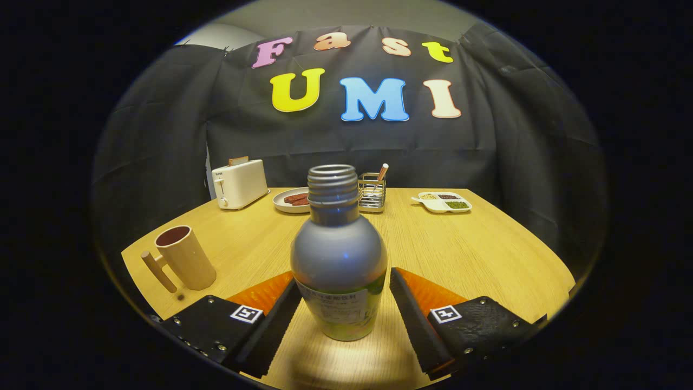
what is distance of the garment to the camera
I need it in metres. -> I can't find the garment in this picture.
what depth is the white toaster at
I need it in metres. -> 0.516 metres.
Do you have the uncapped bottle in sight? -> Yes.
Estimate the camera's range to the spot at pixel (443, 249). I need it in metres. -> 0.269 metres.
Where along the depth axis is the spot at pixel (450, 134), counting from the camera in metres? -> 0.669 metres.
